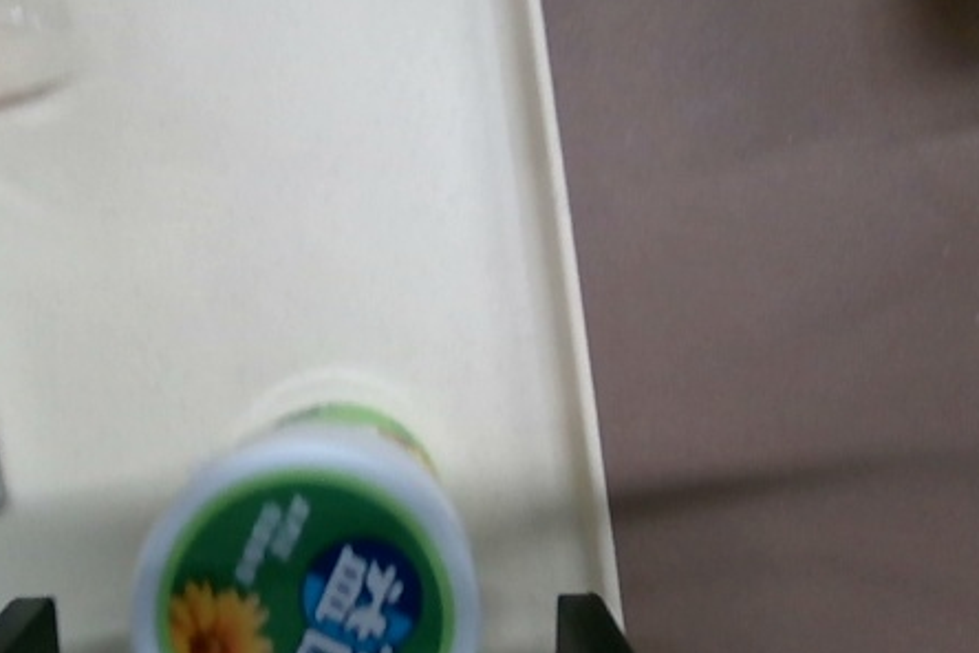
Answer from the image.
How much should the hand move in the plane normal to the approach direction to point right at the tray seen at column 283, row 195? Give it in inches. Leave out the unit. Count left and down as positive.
[0.5, -2.9]
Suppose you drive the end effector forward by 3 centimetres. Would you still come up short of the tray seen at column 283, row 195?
yes
